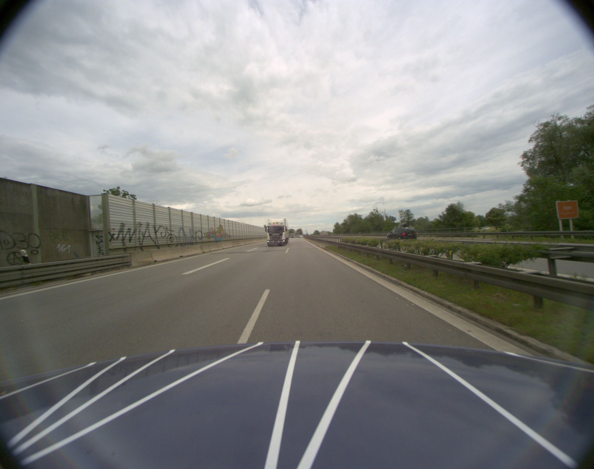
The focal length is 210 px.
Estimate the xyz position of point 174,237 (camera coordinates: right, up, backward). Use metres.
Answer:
(-10.87, -0.02, -18.32)

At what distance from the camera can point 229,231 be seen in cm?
3361

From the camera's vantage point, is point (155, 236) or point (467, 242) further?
point (467, 242)

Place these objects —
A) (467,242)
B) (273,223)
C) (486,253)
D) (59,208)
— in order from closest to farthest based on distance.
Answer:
(486,253)
(59,208)
(467,242)
(273,223)

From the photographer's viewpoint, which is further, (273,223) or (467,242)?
(273,223)

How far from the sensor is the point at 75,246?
36.5 ft

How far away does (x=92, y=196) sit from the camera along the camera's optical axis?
1192 centimetres

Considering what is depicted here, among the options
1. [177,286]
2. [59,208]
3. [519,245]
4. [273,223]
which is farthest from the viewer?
[273,223]

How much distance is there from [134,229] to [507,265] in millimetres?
17923

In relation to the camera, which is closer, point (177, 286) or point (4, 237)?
point (177, 286)

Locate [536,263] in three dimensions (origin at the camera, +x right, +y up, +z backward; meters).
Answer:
(4.79, -0.52, -4.19)

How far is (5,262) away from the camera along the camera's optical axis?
27.0ft

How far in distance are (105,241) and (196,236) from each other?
407 inches

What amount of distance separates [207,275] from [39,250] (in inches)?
307

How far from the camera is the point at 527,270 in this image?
4170 millimetres

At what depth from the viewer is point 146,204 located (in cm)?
1509

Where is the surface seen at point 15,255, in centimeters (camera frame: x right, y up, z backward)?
(-1159, -77, -857)

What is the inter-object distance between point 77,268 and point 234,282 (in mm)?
7215

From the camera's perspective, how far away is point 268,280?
25.1ft

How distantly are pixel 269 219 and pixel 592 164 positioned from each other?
41.8 m

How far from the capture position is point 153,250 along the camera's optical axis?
1557 centimetres

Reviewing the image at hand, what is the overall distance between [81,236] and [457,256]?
17.3 metres

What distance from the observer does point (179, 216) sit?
761 inches
